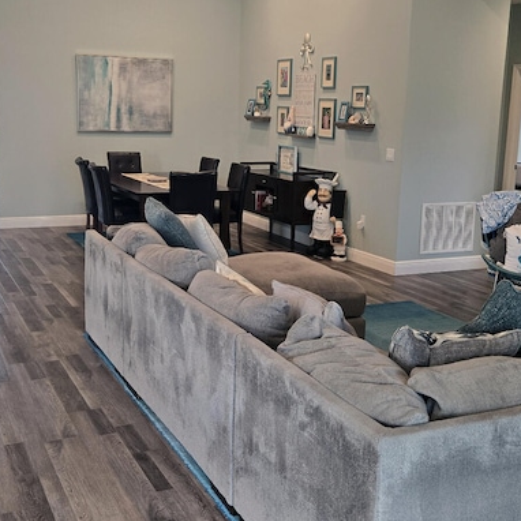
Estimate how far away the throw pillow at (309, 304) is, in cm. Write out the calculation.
Opposite edges: (272, 294), (354, 328)
True size ≈ 33.7 cm
Size in pixels = √((354 − 272)² + (328 − 294)²) = 89 px
Focal length ≈ 750 px
Distance = focal length × true size ÷ size in pixels = 750 × 33.7 ÷ 89 = 284.0 cm
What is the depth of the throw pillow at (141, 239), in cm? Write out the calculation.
Opposite edges: (114, 246), (157, 232)
True size ≈ 24.0 cm
Size in pixels = √((157 − 114)² + (246 − 232)²) = 45 px
Distance = focal length × true size ÷ size in pixels = 750 × 24.0 ÷ 45 = 400.0 cm
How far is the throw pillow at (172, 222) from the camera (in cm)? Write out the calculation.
Opposite edges: (147, 198), (195, 249)
True size ≈ 38.6 cm
Size in pixels = √((195 − 147)² + (249 − 198)²) = 70 px
Distance = focal length × true size ÷ size in pixels = 750 × 38.6 ÷ 70 = 413.6 cm
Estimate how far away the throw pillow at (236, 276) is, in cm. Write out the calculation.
Opposite edges: (215, 265), (264, 293)
True size ≈ 27.0 cm
Size in pixels = √((264 − 215)² + (293 − 265)²) = 56 px
Distance = focal length × true size ÷ size in pixels = 750 × 27.0 ÷ 56 = 361.6 cm
